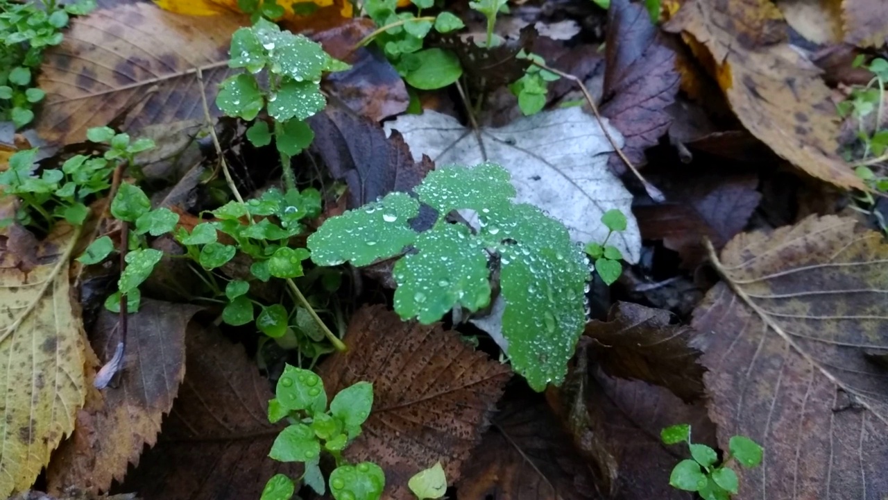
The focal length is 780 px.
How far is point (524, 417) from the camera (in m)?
0.22
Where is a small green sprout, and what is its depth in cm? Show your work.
Position in the image: (468, 262)
Endpoints: (332, 217), (585, 319)
Size in pixels = sqrt((585 - 332)^2 + (319 - 217)^2) = 273 px
Actual size ≈ 6.6 cm
Distance = focal length * actual size / size in pixels = 780 * 6.6 / 273 = 18.9 cm
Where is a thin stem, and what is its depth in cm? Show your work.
Position in the image: (616, 148)
Endpoints: (535, 60), (660, 201)
Size in pixels = sqrt((660 - 535)^2 + (201 - 60)^2) = 188 px
Actual size ≈ 6.3 cm
Distance = focal length * actual size / size in pixels = 780 * 6.3 / 188 = 26.1 cm
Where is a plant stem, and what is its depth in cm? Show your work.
Position in the image: (387, 28)
Endpoints: (349, 51), (431, 16)
Size in pixels = sqrt((431 - 349)^2 + (51 - 16)^2) = 89 px
Actual size ≈ 3.0 cm
Distance = focal length * actual size / size in pixels = 780 * 3.0 / 89 = 26.3 cm
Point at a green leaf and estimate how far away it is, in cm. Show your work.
Position in the image: (366, 232)
Endpoints: (311, 255), (418, 211)
Size in pixels = sqrt((418 - 311)^2 + (255 - 211)^2) = 116 px
Actual size ≈ 2.9 cm
Distance = focal length * actual size / size in pixels = 780 * 2.9 / 116 = 19.5 cm
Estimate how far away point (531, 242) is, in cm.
19.2
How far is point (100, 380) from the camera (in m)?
0.20
